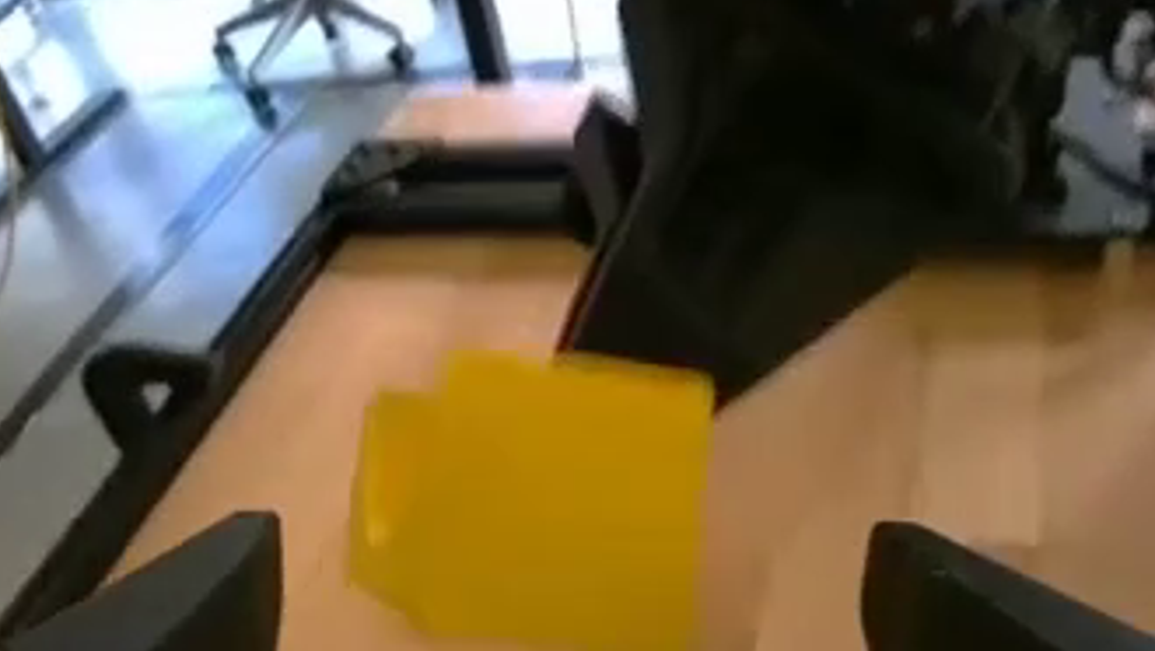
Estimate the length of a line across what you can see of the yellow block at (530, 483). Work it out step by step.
Actual span: about 3.1 cm
Edge pixels: (520, 642), (539, 363)
Span in pixels = sqrt((539 - 520)^2 + (642 - 363)^2) = 280 px
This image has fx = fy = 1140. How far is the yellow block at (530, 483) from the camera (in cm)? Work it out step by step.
Depth = focal length * actual span / span in pixels = 1140 * 3.1 / 280 = 12.6 cm
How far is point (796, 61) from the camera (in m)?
0.174
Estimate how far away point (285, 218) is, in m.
2.554
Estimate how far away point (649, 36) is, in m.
0.195
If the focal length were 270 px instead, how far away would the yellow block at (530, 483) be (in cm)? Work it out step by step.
Depth = focal length * actual span / span in pixels = 270 * 3.1 / 280 = 3.0 cm
